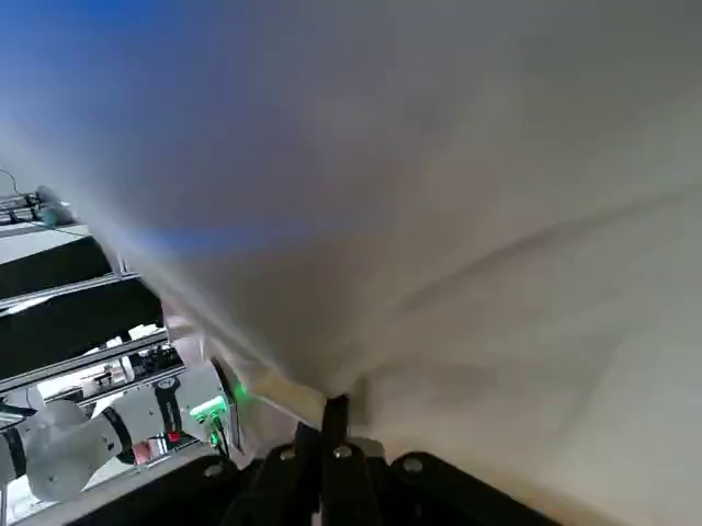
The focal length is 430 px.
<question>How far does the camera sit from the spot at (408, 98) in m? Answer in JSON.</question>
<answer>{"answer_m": 0.173}</answer>
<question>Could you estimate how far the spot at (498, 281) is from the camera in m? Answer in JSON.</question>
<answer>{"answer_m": 0.170}</answer>
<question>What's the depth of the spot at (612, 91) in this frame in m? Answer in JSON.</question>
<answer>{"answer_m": 0.142}</answer>
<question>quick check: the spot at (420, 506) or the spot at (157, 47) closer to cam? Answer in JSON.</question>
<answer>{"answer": "spot at (420, 506)"}</answer>
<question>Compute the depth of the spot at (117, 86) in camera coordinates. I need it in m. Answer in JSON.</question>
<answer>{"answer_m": 0.241}</answer>
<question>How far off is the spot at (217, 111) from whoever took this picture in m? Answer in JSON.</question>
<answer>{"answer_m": 0.213}</answer>
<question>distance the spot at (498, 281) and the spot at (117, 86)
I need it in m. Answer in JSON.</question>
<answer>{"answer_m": 0.233}</answer>
